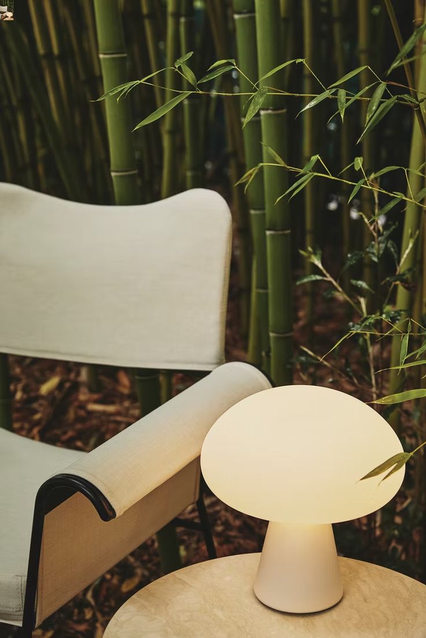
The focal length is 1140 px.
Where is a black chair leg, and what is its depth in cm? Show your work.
Position in the image: (205, 526)
Edge pixels: (199, 490), (213, 557)
Size in pixels = sqrt((213 - 199)^2 + (557 - 490)^2) = 68 px
Actual size: about 10.9 cm
Distance from the camera = focal length * actual size / size in pixels = 1140 * 10.9 / 68 = 182.7 cm
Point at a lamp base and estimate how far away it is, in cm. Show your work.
Position in the image: (298, 568)
Edge pixels: (296, 525), (301, 613)
Size in pixels = sqrt((301 - 296)^2 + (613 - 525)^2) = 88 px
Actual size: about 10.9 cm
Distance from the camera = focal length * actual size / size in pixels = 1140 * 10.9 / 88 = 141.2 cm
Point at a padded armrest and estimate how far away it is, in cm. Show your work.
Position in the image: (165, 436)
Edge pixels: (98, 488), (257, 369)
Size in pixels = sqrt((257 - 98)^2 + (488 - 369)^2) = 199 px
Actual size: about 25.5 cm
Distance from the camera = focal length * actual size / size in pixels = 1140 * 25.5 / 199 = 146.1 cm
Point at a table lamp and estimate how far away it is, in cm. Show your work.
Position in the image: (301, 483)
Edge pixels: (298, 611), (301, 385)
Size in pixels = sqrt((301 - 298)^2 + (611 - 385)^2) = 226 px
Actual size: about 27.0 cm
Distance from the camera = focal length * actual size / size in pixels = 1140 * 27.0 / 226 = 136.2 cm
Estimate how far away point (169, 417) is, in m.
1.501
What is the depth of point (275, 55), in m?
1.662
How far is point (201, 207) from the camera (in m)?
1.769
